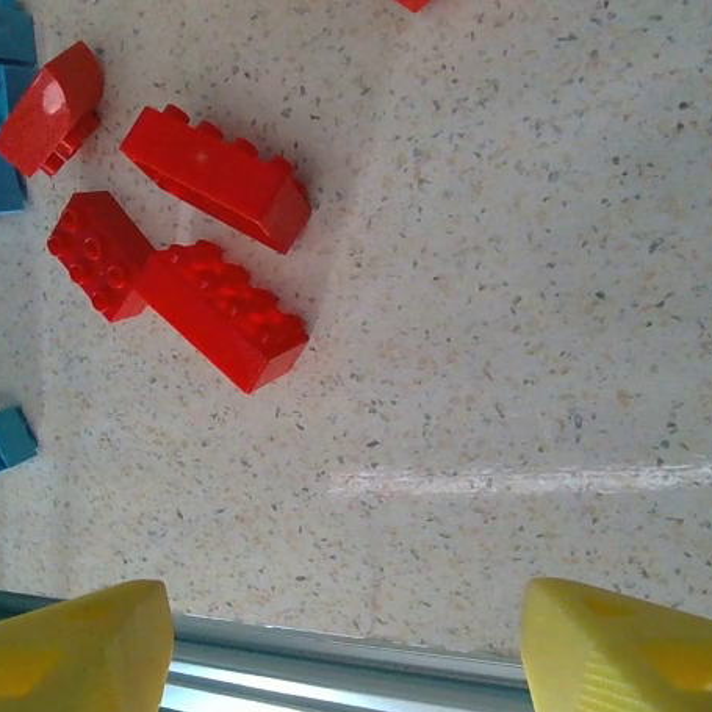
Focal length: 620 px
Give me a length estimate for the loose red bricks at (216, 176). 69 millimetres.
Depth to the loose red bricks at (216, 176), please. 206 millimetres.
